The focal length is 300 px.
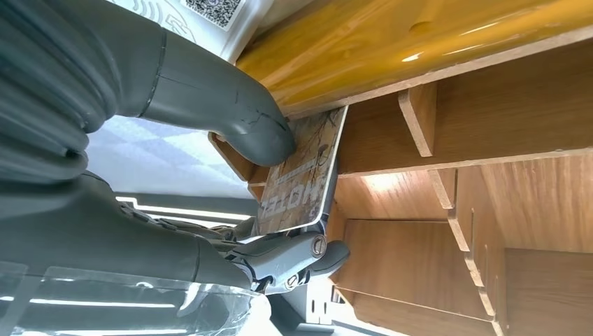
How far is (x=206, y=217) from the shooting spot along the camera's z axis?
405.3 centimetres

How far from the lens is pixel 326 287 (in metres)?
1.295

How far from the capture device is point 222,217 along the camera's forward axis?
154.65 inches

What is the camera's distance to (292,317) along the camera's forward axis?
114.3 centimetres
